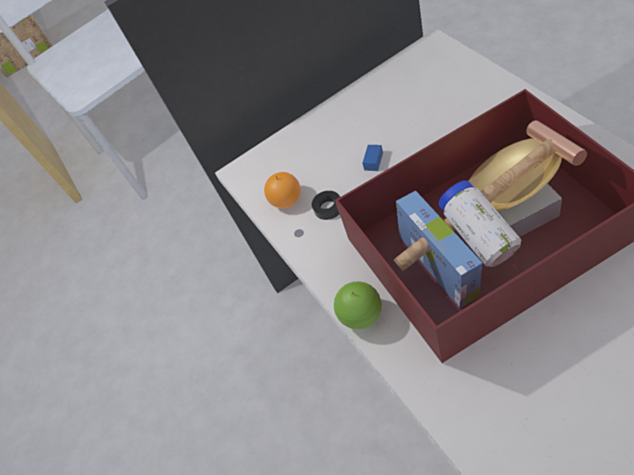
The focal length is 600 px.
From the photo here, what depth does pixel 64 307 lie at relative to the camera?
2.02m

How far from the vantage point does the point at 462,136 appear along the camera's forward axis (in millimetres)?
1069

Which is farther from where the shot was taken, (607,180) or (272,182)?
(272,182)

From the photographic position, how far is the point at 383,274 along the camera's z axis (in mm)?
980

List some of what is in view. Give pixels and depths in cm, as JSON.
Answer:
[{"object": "block", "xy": [372, 157], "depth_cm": 119.0}, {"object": "hammer", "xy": [510, 177], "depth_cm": 95.9}, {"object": "box", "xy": [442, 251], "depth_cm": 93.4}]

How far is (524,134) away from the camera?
114.7 cm

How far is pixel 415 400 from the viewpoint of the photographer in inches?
36.11

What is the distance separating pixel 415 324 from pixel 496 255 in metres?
0.17

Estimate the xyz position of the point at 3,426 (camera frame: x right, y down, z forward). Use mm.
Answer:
(-949, 572, 1807)

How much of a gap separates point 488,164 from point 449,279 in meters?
0.26

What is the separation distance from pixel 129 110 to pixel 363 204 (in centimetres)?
180.8

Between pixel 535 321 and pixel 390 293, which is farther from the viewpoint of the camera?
pixel 390 293

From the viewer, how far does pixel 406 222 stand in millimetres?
1018

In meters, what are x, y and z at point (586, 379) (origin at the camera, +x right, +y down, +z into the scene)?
(0.395, 0.208, 0.874)

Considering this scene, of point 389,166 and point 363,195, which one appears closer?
point 363,195

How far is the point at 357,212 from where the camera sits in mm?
1072

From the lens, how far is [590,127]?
3.722 feet

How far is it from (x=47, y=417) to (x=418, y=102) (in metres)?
1.41
